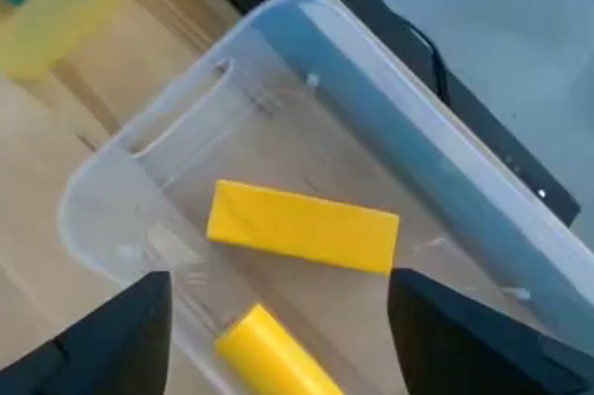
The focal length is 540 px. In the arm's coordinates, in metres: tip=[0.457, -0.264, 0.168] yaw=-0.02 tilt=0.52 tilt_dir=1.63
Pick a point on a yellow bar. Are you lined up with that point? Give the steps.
Yellow bar: at (300, 225)
Where the gripper would land: (267, 286)
Offset right in the picture ≈ 0.014 m
Offset up in the picture ≈ 0.029 m
Picture right, in the arm's axes = (cos(yaw), sin(yaw)) = (cos(-0.02), sin(-0.02)) = (1.000, -0.020)
Picture up, in the arm's axes = (-sin(yaw), cos(yaw)) = (0.020, 1.000)
Move = offset right * picture right + offset up * picture up = 0.014 * (1.000, -0.020) + 0.029 * (0.020, 1.000) = (0.015, 0.029) m
Goal = tip + move = (0.457, -0.264) + (0.015, 0.029) = (0.472, -0.235) m
Length of the move = sqrt(0.015^2 + 0.029^2) = 0.033 m
Lined up (within 0.02 m)? 0.033 >= 0.02, so no
